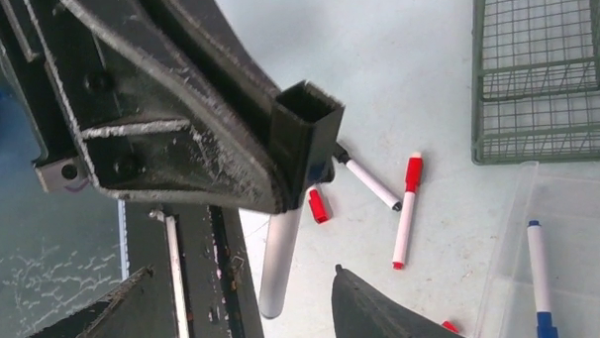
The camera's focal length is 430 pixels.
Input: The blue marker at (547, 331): which way does the red-capped marker at (317, 202) have to move to get there, right or left?
Output: Right.
Input: Tell me whether the red marker at (416, 162) needs to go down or up in the image to reach the blue marker at (547, 331).
Output: Down.
Input: The red marker at (416, 162): which way does the red-capped marker at (317, 202) have to move to get there, right or left?
Output: Right.
Input: Tell me if the blue marker at (547, 331) is up or down from the red-capped marker at (317, 202) in this photo.
Output: Down.
